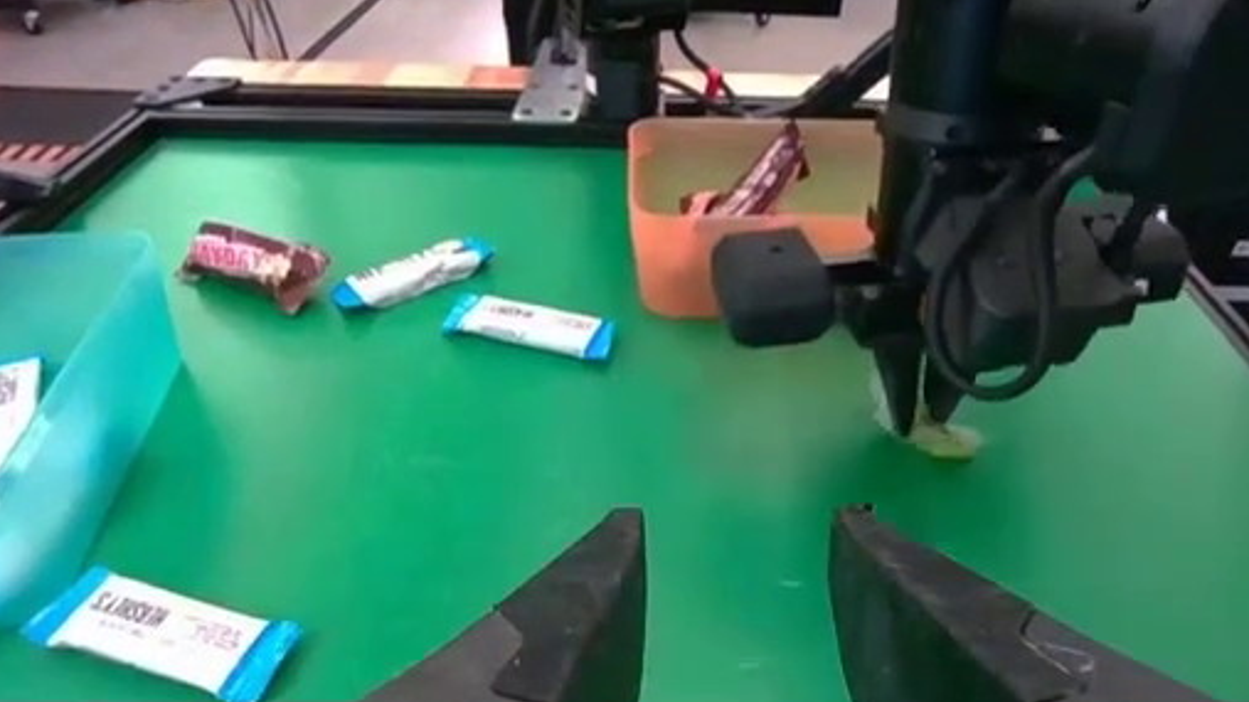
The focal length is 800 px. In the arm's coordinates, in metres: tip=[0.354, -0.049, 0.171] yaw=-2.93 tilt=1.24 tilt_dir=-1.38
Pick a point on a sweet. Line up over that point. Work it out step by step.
Sweet: at (949, 439)
Going straight down, the gripper lands: below the image
Offset right in the image ≈ 0.126 m
Offset up in the image ≈ 0.200 m
Image right, in the arm's axes = (cos(yaw), sin(yaw)) = (cos(-2.93), sin(-2.93)) = (-0.978, -0.210)
Image up, in the arm's axes = (-sin(yaw), cos(yaw)) = (0.210, -0.978)
Move = offset right × image right + offset up × image up = 0.126 × (-0.978, -0.210) + 0.200 × (0.210, -0.978) = (-0.081, -0.222) m
New position = tip + move = (0.354, -0.049) + (-0.081, -0.222) = (0.273, -0.271) m
Length of the move = √((-0.081)² + (-0.222)²) = 0.236 m
Already lined up (within 0.02 m)? 0.236 ≥ 0.02, so no
